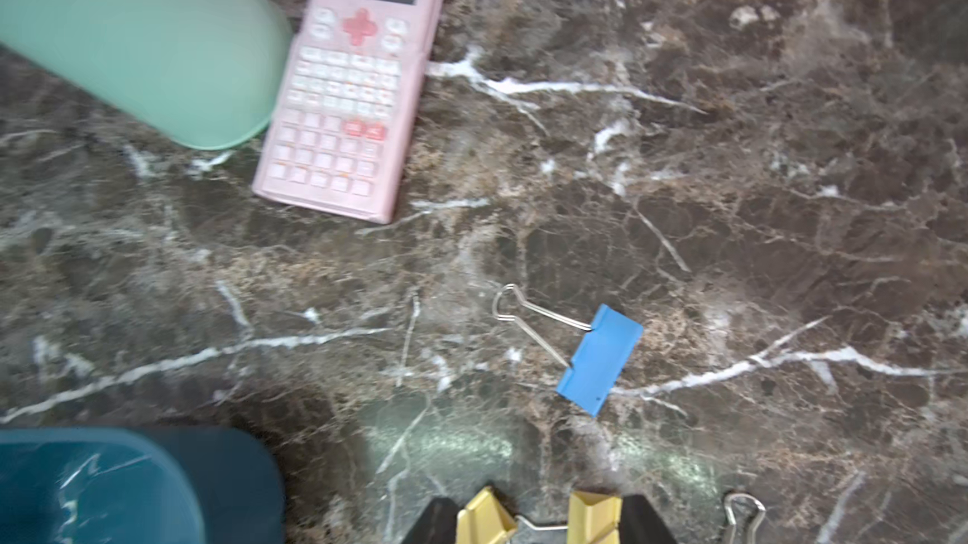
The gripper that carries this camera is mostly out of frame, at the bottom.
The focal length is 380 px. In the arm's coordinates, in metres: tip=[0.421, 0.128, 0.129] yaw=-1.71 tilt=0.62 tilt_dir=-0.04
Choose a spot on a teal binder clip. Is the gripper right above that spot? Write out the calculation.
Teal binder clip: pixel (612, 336)
Spot straight below the gripper: (549, 438)
Offset right in the picture ≈ 0.034 m
Offset up in the picture ≈ 0.052 m
Picture right, in the arm's axes = (cos(yaw), sin(yaw)) = (cos(-1.71), sin(-1.71)) = (-0.139, -0.990)
Picture up, in the arm's axes = (-sin(yaw), cos(yaw)) = (0.990, -0.139)
Move = offset right × picture right + offset up × picture up = 0.034 × (-0.139, -0.990) + 0.052 × (0.990, -0.139) = (0.047, -0.041) m
Target = tip + move = (0.421, 0.128) + (0.047, -0.041) = (0.468, 0.087) m
Length of the move = √(0.047² + (-0.041)²) = 0.062 m
Lined up (within 0.02 m)? 0.062 ≥ 0.02, so no
